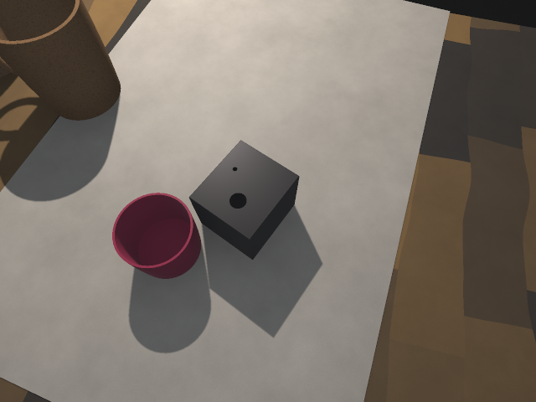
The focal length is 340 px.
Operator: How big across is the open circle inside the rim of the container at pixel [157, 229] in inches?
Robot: 2.5
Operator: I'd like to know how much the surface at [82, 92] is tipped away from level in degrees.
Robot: 86
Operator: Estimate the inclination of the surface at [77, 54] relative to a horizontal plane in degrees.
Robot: 89
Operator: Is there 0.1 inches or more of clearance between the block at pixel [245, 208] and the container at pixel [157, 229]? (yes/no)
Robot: Yes.
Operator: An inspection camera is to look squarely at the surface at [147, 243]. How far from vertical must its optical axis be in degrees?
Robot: 0
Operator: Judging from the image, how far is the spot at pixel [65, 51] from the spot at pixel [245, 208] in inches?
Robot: 8.8
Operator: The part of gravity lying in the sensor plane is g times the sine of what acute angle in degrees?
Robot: 25
